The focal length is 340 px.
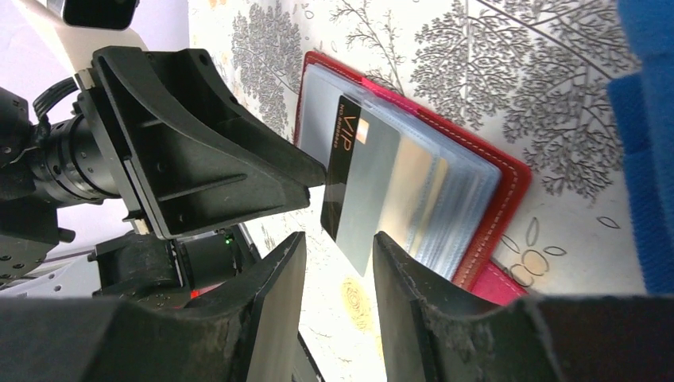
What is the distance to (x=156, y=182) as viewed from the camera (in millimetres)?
177

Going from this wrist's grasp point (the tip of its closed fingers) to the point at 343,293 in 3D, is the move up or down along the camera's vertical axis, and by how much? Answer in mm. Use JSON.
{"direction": "down", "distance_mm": 52}

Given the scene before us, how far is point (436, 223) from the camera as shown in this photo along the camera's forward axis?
14.3cm

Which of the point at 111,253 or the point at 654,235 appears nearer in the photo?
the point at 654,235

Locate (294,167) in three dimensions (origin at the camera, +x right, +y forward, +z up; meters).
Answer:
(-0.028, 0.209, 0.017)

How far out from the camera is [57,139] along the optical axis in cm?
20.1

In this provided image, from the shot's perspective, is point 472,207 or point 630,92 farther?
point 472,207

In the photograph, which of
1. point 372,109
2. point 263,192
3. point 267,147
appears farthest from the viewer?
point 267,147

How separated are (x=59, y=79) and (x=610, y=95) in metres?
0.62

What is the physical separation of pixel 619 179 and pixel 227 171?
162 mm

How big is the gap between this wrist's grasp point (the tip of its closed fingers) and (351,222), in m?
0.04

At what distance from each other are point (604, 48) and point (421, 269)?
0.08 metres

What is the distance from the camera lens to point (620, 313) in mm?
32

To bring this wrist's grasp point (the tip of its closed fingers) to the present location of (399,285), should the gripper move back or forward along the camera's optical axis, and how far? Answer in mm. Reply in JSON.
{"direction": "back", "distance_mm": 63}

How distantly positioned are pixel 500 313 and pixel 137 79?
0.18 m

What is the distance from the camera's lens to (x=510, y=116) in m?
0.12

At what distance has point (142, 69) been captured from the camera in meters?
0.16

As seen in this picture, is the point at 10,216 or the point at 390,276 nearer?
the point at 390,276

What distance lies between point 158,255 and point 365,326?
0.26 metres

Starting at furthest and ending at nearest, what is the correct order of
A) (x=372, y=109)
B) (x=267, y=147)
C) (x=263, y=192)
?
(x=267, y=147), (x=263, y=192), (x=372, y=109)

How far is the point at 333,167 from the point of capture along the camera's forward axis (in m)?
0.20

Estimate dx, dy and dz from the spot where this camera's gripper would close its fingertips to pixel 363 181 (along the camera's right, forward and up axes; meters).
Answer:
(0.013, 0.027, 0.025)

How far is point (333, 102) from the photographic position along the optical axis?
19.0 centimetres

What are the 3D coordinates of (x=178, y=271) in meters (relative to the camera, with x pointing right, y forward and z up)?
(-0.181, 0.382, -0.086)

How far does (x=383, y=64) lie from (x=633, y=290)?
0.13 meters

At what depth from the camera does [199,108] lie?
0.684ft

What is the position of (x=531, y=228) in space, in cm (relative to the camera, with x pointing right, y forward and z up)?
(6.8, 12.2, -1.2)
